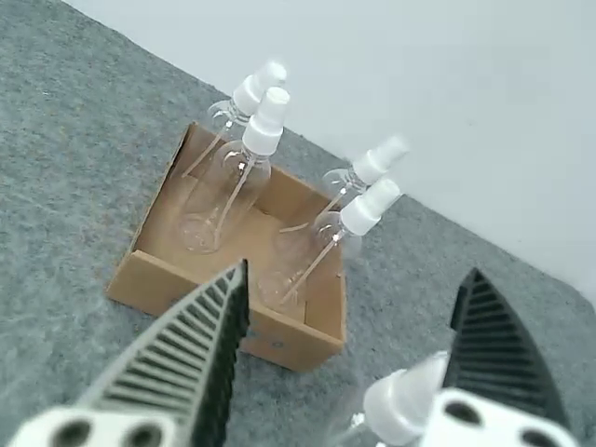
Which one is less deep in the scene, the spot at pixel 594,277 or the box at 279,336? the box at 279,336
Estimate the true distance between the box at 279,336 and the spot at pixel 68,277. around 17.8 cm
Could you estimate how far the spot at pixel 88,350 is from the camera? around 31.6 cm
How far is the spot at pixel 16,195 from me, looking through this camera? around 35.3 cm
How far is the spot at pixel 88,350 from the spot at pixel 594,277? around 83.2 cm
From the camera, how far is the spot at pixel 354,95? around 60.1 cm
